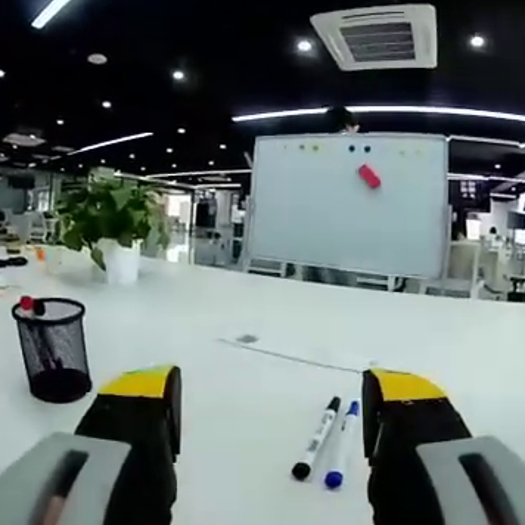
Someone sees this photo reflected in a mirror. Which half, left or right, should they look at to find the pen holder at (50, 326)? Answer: right
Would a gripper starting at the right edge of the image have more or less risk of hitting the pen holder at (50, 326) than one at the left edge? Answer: less
